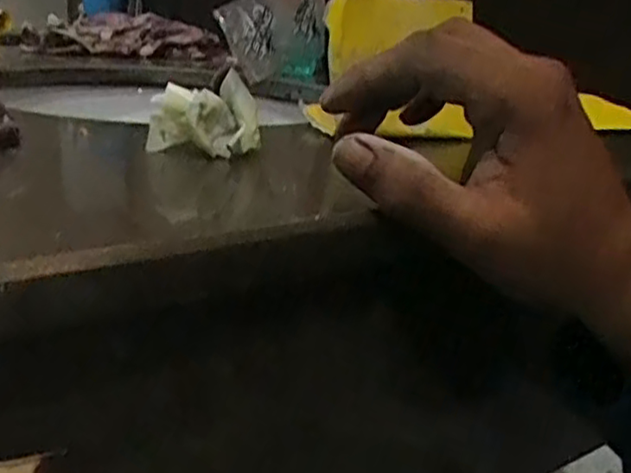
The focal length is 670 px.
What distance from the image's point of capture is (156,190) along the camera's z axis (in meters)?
0.330

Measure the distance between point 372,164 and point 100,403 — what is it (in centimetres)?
12.2

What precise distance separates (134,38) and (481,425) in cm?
80.3

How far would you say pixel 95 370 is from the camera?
219mm

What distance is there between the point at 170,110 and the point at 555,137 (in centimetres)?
16.8

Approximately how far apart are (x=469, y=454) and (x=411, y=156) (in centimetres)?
18.4

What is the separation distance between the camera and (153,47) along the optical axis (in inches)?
36.20

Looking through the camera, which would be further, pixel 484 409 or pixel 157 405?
pixel 484 409

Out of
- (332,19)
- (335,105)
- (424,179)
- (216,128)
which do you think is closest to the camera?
(424,179)

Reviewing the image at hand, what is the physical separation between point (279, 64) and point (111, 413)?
547 millimetres

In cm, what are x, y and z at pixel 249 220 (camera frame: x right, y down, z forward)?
(-3.2, -0.8, 32.3)

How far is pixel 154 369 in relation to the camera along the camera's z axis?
236 millimetres

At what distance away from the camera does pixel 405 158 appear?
0.233 metres

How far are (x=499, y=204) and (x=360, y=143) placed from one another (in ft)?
0.176

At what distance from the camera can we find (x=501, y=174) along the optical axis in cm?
24.0

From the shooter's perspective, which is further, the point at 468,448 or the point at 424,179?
the point at 468,448

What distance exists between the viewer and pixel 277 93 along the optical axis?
70.5 centimetres

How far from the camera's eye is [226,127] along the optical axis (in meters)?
0.321

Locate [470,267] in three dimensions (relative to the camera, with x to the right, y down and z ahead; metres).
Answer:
(0.059, 0.012, 0.257)

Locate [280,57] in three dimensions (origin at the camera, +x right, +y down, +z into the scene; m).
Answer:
(-0.037, -0.190, 0.715)

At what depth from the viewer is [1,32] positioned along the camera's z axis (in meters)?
0.733

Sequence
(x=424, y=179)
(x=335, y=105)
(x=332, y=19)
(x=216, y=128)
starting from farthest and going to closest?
(x=332, y=19) → (x=216, y=128) → (x=335, y=105) → (x=424, y=179)

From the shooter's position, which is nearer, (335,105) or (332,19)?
(335,105)
